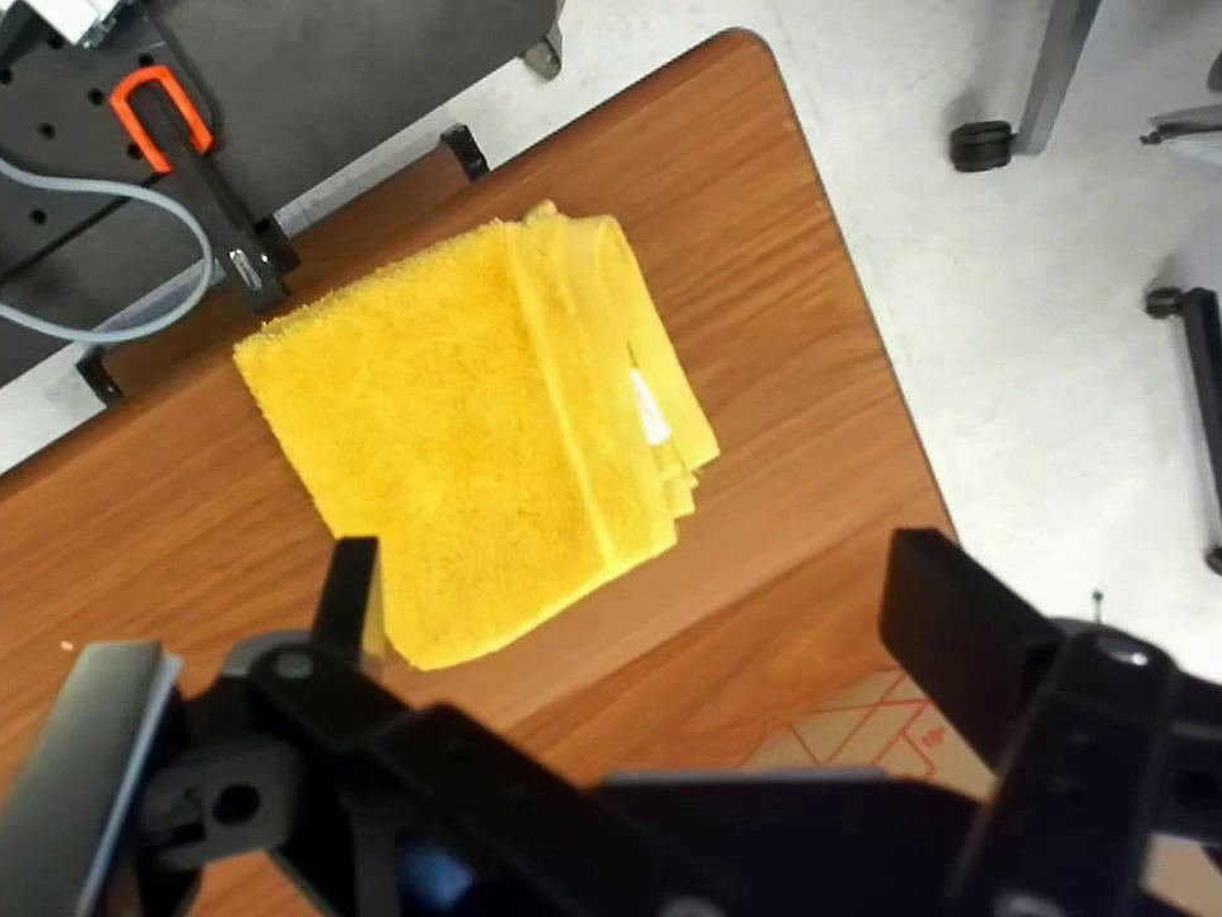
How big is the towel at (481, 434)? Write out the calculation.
Real size ≈ 17.5 cm
Opposite edges: (322, 518), (668, 337)
Size in pixels = √((668 - 322)² + (518 - 337)²) = 390 px
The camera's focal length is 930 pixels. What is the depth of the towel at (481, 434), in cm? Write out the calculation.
Depth = focal length × real size / size in pixels = 930 × 17.5 / 390 = 41.7 cm
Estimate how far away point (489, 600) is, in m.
0.442
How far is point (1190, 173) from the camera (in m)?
1.252
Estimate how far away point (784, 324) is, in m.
0.435
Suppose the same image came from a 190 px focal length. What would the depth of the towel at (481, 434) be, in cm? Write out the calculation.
Depth = focal length × real size / size in pixels = 190 × 17.5 / 390 = 8.5 cm
